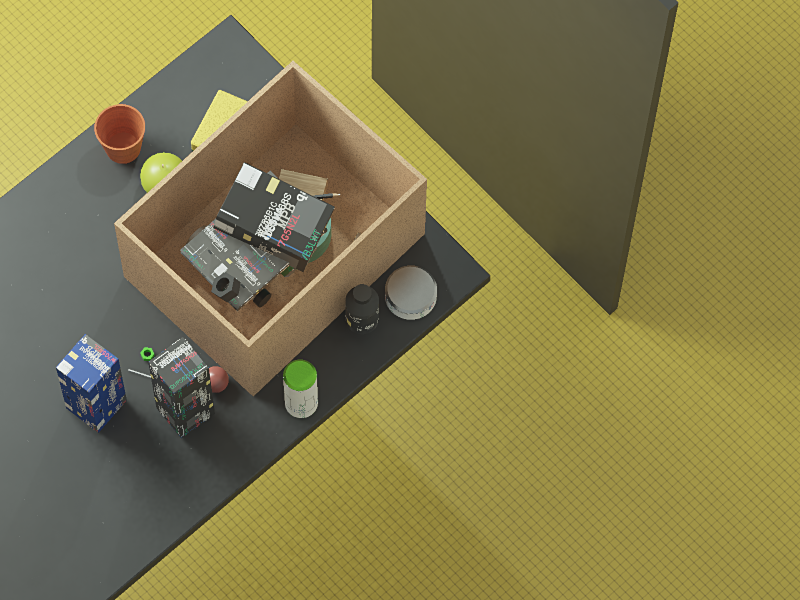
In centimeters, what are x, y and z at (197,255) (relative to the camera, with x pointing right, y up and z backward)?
(-32.2, 7.1, -501.4)

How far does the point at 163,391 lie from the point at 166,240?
0.343 meters

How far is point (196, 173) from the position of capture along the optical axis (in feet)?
16.627

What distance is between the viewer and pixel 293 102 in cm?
518.8

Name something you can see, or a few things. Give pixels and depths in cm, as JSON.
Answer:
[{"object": "box", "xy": [91, 383], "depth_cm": 489.6}]

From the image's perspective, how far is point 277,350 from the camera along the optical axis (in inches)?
197.52

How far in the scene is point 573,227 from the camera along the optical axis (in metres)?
5.761

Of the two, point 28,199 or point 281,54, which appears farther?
point 281,54

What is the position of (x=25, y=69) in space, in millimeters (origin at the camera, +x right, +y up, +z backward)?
(-726, 447, -6107)

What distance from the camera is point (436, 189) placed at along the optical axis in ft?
19.754

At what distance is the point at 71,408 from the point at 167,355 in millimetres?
249

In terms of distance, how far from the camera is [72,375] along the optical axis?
490.1cm

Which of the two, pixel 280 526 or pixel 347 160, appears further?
pixel 280 526

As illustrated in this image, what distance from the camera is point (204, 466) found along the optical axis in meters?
5.045

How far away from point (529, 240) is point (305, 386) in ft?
3.705

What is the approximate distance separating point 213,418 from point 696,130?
1423 millimetres

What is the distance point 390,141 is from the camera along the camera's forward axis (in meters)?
6.058
